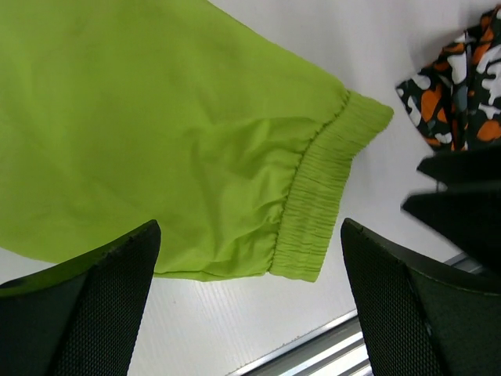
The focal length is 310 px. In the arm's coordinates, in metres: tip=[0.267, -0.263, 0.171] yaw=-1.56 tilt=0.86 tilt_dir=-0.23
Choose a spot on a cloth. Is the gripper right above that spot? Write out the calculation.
Cloth: at (146, 110)
Where the gripper would land: (207, 197)
Offset right in the image ≈ -0.051 m
Offset up in the image ≈ 0.078 m
Image right, in the arm's axes = (cos(yaw), sin(yaw)) = (cos(-1.56), sin(-1.56)) = (0.011, -1.000)
Image up, in the arm's axes = (-sin(yaw), cos(yaw)) = (1.000, 0.011)
Move = offset right · image right + offset up · image up = -0.051 · (0.011, -1.000) + 0.078 · (1.000, 0.011) = (0.077, 0.052) m
Target = tip + move = (0.267, -0.263) + (0.077, 0.052) = (0.344, -0.211) m
Length of the move = √(0.077² + 0.052²) = 0.093 m
Lined up (within 0.02 m)? 0.093 ≥ 0.02, so no
